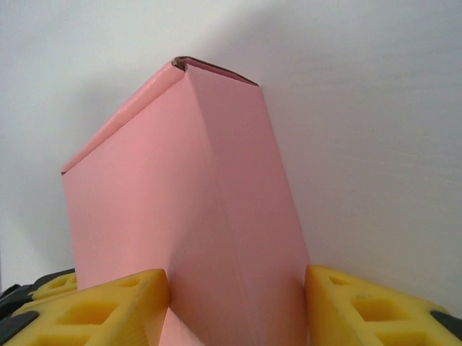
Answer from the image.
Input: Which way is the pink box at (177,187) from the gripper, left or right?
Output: left
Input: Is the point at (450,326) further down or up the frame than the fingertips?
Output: down
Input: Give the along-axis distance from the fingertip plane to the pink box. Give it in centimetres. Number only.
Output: 0.5
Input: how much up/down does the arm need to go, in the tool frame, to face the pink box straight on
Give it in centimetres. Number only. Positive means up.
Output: +3.2
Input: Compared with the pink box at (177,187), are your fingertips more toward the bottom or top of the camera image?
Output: bottom
